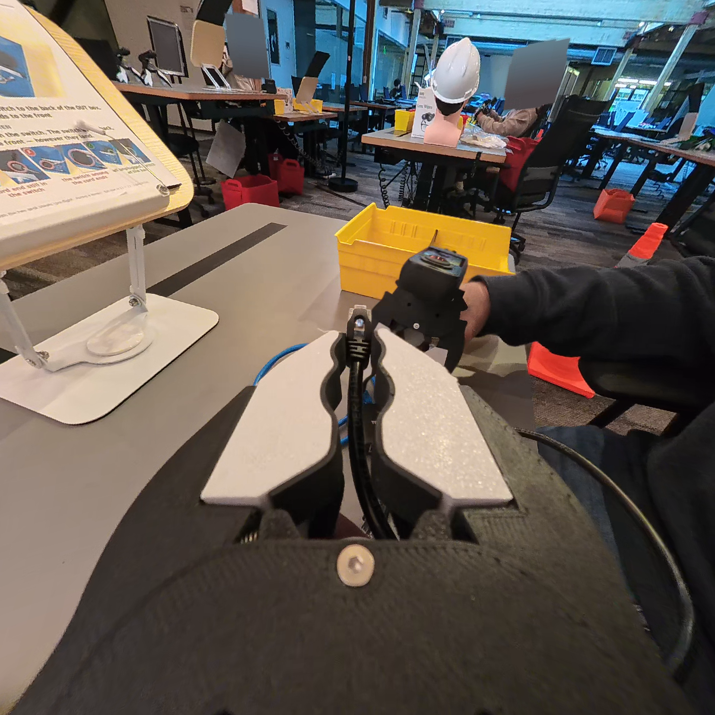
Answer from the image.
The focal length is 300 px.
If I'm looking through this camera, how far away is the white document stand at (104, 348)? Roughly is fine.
Maybe 38 centimetres.
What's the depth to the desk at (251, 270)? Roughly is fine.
58 centimetres.
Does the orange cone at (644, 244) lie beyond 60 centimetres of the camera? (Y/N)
Y
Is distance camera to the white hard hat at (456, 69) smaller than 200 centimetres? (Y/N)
Y
